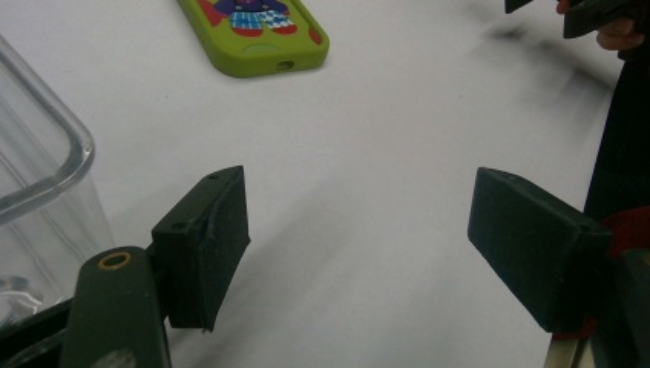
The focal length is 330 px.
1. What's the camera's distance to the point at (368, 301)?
It's roughly 14 centimetres from the lens.
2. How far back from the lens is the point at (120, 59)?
I'd estimate 17 centimetres.
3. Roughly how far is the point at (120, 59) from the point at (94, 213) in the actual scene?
About 9 centimetres.
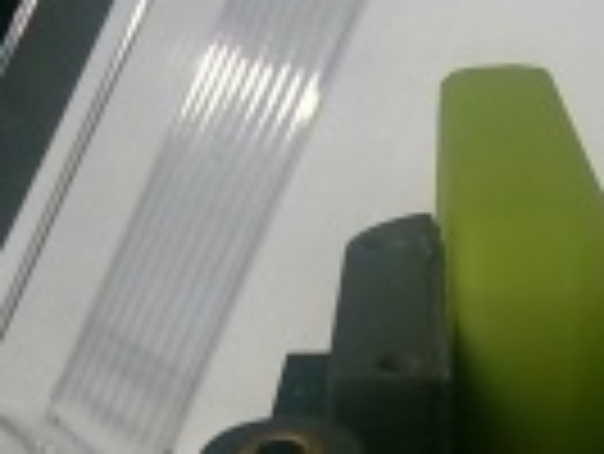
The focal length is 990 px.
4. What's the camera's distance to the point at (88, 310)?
It's roughly 43 centimetres from the lens.
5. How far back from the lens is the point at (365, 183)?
I'd estimate 32 centimetres.
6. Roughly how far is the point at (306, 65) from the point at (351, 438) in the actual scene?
About 30 centimetres.
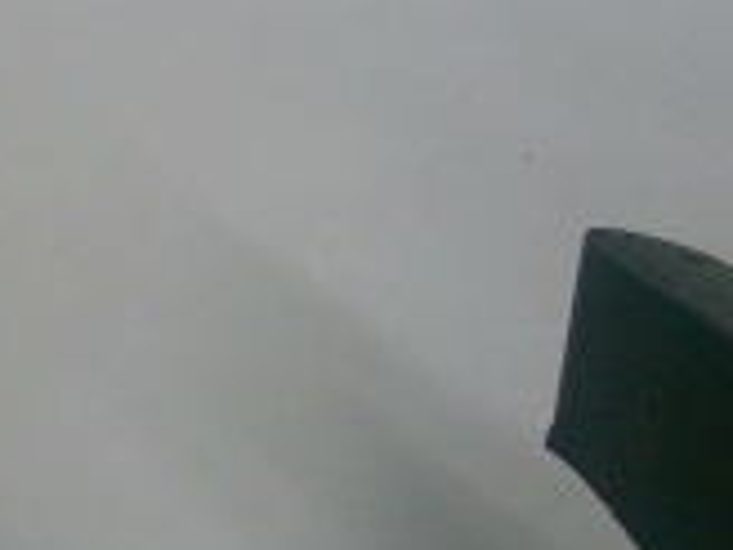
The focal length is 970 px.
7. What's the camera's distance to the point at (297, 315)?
It's roughly 16 centimetres from the lens.
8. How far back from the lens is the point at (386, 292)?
I'd estimate 16 centimetres.
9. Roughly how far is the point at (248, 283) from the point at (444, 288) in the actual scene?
About 3 centimetres.
